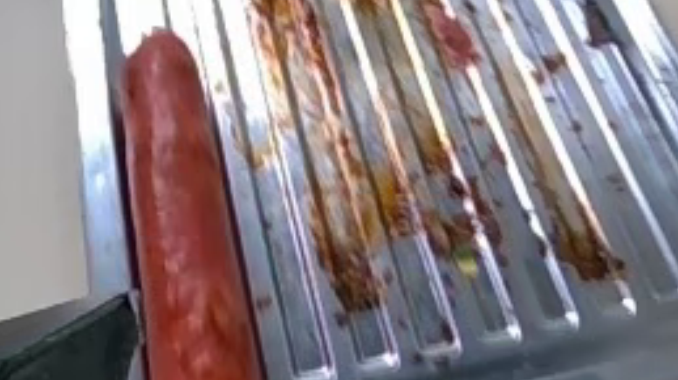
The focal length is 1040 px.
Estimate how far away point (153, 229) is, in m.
0.21
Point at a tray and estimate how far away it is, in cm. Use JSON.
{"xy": [503, 224], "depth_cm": 23.6}
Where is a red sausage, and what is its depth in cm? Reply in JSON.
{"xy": [200, 334], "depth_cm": 19.5}
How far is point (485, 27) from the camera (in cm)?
27.5
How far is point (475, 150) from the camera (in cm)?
25.0
